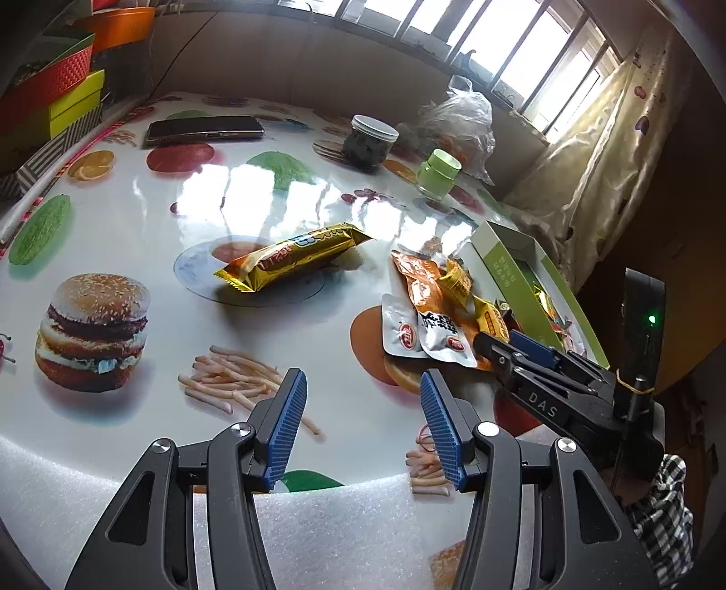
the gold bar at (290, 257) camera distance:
18.0 cm
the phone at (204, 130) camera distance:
26.1 cm
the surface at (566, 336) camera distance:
29.0 cm
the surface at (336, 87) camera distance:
46.6 cm
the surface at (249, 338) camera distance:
15.7 cm
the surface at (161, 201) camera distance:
18.6 cm
